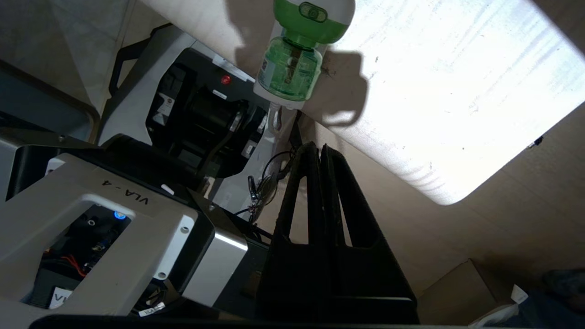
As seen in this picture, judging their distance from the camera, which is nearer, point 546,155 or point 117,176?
point 117,176

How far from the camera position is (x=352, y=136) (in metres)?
0.34

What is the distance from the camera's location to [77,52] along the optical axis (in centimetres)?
113.1

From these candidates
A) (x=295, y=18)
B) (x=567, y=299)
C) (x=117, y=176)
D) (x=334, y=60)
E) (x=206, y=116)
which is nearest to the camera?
(x=295, y=18)

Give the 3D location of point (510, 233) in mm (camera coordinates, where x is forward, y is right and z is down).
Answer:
(1375, 1011, 315)

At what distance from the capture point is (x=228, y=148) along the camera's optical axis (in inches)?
38.66

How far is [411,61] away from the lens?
0.967 ft

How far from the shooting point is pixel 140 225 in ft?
1.17

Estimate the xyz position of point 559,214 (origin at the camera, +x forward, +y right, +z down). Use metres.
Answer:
(1.295, 1.167, 0.214)

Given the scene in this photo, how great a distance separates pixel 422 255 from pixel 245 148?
110.3cm

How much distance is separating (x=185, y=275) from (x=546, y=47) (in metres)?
0.49

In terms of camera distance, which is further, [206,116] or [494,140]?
[206,116]

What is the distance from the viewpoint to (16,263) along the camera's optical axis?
27.2 cm

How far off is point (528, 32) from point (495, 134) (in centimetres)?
10.2

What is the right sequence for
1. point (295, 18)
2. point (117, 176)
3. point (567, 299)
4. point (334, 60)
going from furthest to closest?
point (567, 299)
point (117, 176)
point (334, 60)
point (295, 18)

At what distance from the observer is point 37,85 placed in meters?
1.15

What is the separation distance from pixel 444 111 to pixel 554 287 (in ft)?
5.52

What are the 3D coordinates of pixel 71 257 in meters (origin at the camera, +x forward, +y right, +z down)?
(0.419, -0.317, 0.131)

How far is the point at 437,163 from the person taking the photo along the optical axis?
1.131 ft

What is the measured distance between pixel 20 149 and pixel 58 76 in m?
1.09

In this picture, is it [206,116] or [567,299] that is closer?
[206,116]

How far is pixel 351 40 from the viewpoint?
0.29 meters

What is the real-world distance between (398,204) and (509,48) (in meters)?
1.16
